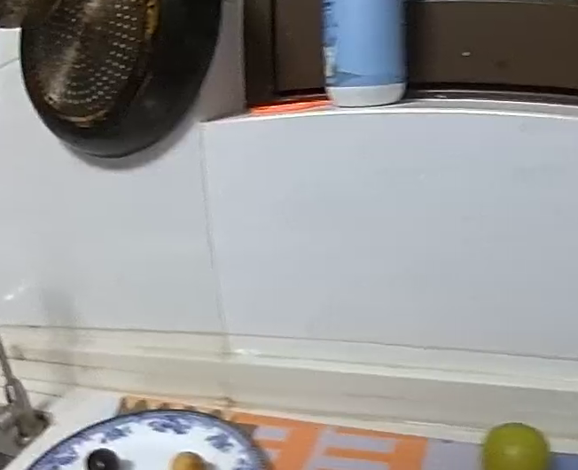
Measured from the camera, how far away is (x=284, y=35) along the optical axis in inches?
18.47

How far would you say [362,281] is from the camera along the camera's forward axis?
42.1 centimetres

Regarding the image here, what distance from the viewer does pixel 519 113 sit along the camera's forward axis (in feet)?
1.128

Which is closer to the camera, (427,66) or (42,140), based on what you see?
(427,66)

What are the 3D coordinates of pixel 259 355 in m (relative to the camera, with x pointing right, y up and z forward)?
(-0.027, -0.104, 0.477)

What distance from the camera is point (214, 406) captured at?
0.482 meters

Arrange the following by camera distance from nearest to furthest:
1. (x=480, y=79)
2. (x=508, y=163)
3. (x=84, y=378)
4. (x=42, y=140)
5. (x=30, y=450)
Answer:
(x=508, y=163) < (x=480, y=79) < (x=30, y=450) < (x=42, y=140) < (x=84, y=378)

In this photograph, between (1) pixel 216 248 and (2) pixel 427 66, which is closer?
(2) pixel 427 66

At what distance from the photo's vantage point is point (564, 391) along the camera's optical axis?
1.175 ft

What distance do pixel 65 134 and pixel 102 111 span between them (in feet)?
0.200

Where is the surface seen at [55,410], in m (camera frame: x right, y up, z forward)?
(-0.257, -0.162, 0.525)

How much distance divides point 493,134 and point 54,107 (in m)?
0.365

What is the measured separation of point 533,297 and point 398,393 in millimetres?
132

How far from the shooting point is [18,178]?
548mm

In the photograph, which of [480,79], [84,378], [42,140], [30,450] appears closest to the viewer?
[480,79]

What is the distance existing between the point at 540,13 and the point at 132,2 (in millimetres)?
309

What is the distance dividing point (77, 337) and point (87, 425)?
0.113m

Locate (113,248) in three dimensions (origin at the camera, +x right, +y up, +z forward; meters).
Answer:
(-0.172, -0.005, 0.515)

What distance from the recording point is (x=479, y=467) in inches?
13.55

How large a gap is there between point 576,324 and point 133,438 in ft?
1.226

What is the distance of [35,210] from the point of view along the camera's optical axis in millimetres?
548

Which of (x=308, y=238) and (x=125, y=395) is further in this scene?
(x=125, y=395)

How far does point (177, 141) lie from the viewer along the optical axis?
456mm
